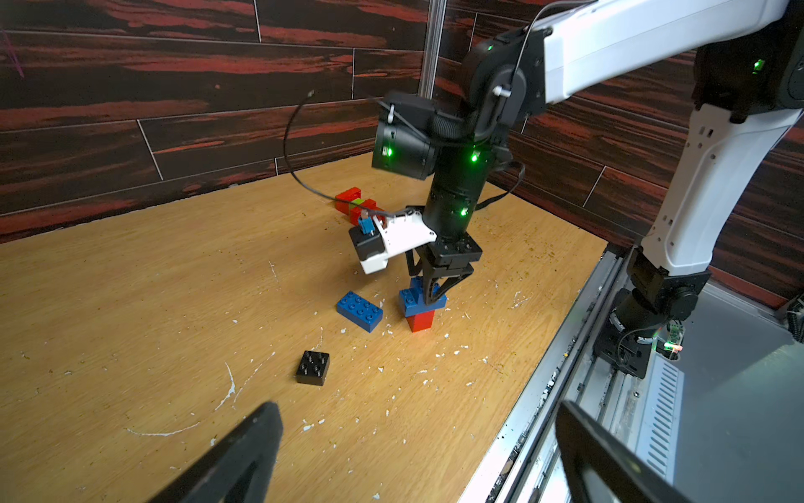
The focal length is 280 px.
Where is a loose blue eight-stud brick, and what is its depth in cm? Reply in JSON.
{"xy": [359, 310], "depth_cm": 41.3}
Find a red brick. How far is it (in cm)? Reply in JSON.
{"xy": [420, 320], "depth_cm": 41.2}
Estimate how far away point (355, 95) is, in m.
0.746
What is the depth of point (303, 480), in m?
0.278
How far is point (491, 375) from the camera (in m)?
0.393
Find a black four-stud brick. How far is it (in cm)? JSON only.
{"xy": [313, 369], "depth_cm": 33.9}
